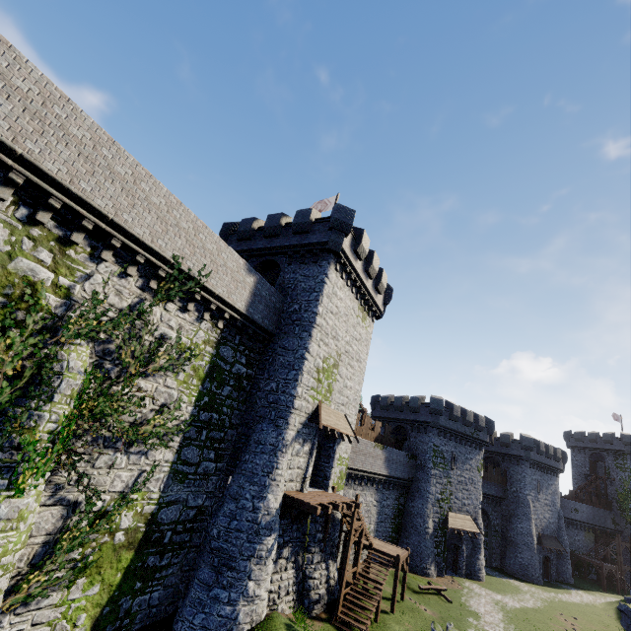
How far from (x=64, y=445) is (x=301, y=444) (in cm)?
1090

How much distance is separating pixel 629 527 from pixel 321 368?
68869mm

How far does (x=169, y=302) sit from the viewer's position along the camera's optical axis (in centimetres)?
1355

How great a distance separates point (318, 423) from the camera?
17.7 meters

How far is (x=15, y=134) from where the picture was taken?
28.7 feet

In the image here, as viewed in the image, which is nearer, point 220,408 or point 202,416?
point 202,416

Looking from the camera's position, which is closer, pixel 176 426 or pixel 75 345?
pixel 75 345

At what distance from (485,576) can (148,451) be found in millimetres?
42599

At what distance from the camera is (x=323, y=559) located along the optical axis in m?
19.5

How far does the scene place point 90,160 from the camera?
34.0ft

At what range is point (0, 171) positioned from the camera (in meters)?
8.87

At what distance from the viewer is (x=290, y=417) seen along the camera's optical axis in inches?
656

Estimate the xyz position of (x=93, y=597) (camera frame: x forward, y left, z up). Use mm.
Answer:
(11266, 7939, -10086)

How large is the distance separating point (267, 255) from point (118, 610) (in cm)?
1932

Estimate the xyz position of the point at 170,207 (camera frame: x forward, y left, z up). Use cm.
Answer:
(1291, 595, 442)

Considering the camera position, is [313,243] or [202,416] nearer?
[202,416]

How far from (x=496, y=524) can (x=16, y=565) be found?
172ft

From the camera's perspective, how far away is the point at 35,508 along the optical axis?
9.20 metres

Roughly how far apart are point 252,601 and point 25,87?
20.0 meters

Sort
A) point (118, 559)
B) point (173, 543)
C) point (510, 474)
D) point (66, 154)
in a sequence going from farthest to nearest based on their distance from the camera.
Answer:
point (510, 474) > point (173, 543) > point (118, 559) > point (66, 154)

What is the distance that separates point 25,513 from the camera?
28.9 feet

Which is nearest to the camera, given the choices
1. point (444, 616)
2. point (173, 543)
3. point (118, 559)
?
point (118, 559)

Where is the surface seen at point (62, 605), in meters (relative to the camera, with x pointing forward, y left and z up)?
(10.46, 8.39, -9.63)
